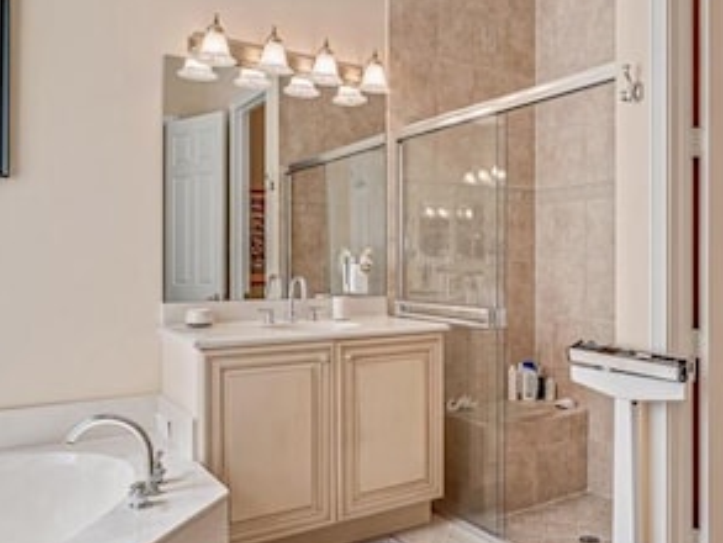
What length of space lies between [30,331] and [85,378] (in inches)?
10.5

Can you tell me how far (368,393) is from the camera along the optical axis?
2.92m

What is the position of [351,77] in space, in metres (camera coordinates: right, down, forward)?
(-0.02, -0.96, 3.47)

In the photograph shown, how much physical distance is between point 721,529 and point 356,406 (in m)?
1.47

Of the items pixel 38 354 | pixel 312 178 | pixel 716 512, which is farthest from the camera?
pixel 312 178

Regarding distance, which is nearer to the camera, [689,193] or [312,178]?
[689,193]

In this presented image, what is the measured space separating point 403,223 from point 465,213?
15.9 inches

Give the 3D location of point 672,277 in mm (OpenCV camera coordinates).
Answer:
(970, 19, 2002)

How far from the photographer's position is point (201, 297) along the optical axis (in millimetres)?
3157

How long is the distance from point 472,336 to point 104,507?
64.4 inches

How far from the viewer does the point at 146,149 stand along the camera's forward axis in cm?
305

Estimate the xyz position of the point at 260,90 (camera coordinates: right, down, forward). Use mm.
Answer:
(-433, -827, 3249)

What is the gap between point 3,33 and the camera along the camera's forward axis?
2.78 meters

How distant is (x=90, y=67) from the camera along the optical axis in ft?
9.68

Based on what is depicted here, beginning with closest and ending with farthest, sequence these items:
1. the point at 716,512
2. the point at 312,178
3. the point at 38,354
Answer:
1. the point at 716,512
2. the point at 38,354
3. the point at 312,178

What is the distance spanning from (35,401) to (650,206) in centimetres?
239

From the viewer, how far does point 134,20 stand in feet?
9.90

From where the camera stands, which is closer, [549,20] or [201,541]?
[201,541]

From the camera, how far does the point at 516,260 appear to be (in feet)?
11.6

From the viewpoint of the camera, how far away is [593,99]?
3327 millimetres

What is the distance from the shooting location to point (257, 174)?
128 inches

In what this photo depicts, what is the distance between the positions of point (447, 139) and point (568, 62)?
3.32 feet

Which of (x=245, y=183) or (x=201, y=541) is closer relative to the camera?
(x=201, y=541)
